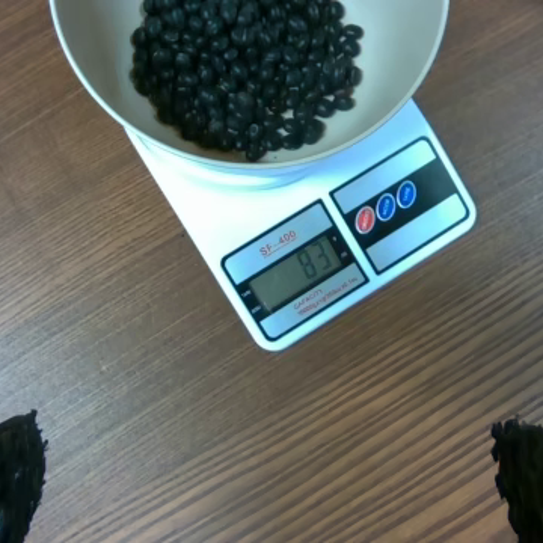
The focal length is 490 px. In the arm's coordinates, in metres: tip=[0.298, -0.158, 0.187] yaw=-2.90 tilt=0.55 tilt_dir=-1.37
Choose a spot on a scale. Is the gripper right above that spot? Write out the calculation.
Scale: pixel (305, 242)
Going straight down, the gripper lands at: (270, 361)
Offset right in the image ~ 0.019 m
Offset up in the image ~ 0.068 m
Image right, in the arm's axes = (cos(yaw), sin(yaw)) = (cos(-2.90), sin(-2.90)) = (-0.971, -0.239)
Image up, in the arm's axes = (-sin(yaw), cos(yaw)) = (0.239, -0.971)
Move = offset right * image right + offset up * image up = 0.019 * (-0.971, -0.239) + 0.068 * (0.239, -0.971) = (-0.002, -0.071) m
Target = tip + move = (0.298, -0.158) + (-0.002, -0.071) = (0.296, -0.229) m
Distance to move = sqrt((-0.002)**2 + (-0.071)**2) = 0.071 m
Lined up (within 0.02 m)? 0.071 >= 0.02, so no
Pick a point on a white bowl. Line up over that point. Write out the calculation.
White bowl: pixel (403, 23)
Going straight down, the gripper lands at: (270, 361)
Offset right in the image ~ 0.062 m
Offset up in the image ~ 0.170 m
Image right, in the arm's axes = (cos(yaw), sin(yaw)) = (cos(-2.90), sin(-2.90)) = (-0.971, -0.239)
Image up, in the arm's axes = (-sin(yaw), cos(yaw)) = (0.239, -0.971)
Move = offset right * image right + offset up * image up = 0.062 * (-0.971, -0.239) + 0.170 * (0.239, -0.971) = (-0.020, -0.180) m
Target = tip + move = (0.298, -0.158) + (-0.020, -0.180) = (0.278, -0.338) m
Distance to move = sqrt((-0.020)**2 + (-0.180)**2) = 0.181 m
Already lined up (within 0.02 m)? 0.181 >= 0.02, so no
